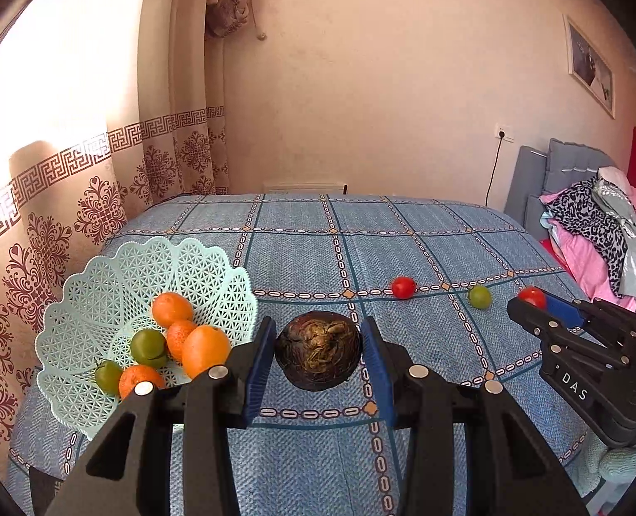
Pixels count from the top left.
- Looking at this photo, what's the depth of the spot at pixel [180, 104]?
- Somewhere near 60.1 cm.
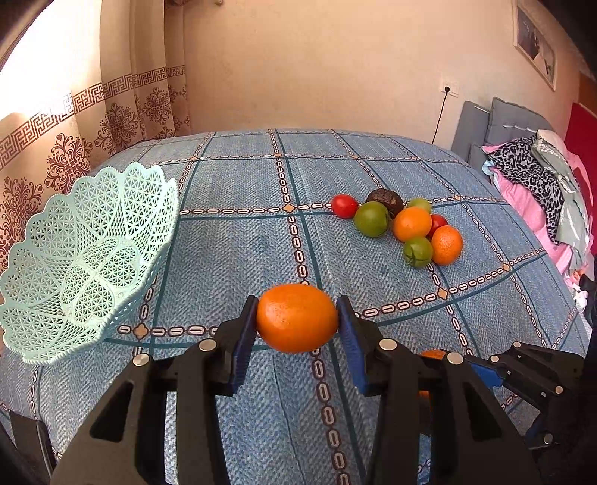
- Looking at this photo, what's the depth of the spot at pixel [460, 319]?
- Somewhere near 15.9 cm.
